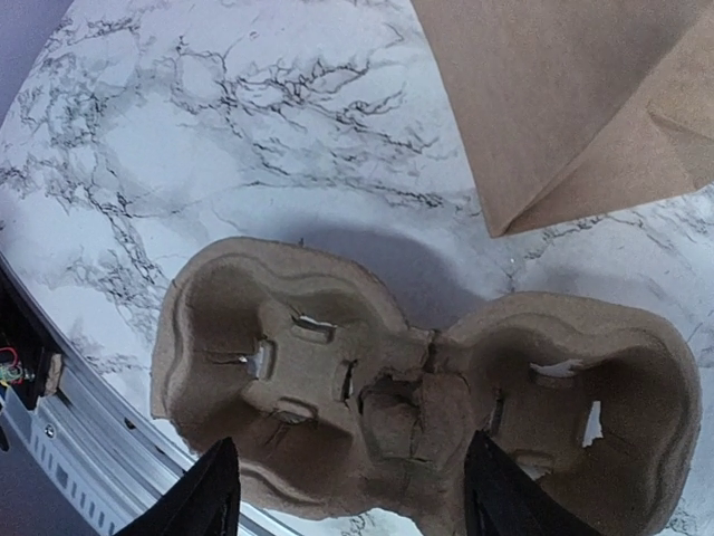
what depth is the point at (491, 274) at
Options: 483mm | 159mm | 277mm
159mm
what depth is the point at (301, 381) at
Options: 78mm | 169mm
169mm
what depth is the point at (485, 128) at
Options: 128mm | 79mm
128mm
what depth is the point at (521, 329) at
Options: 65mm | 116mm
116mm
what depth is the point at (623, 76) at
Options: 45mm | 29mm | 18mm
45mm
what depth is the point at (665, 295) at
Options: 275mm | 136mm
136mm
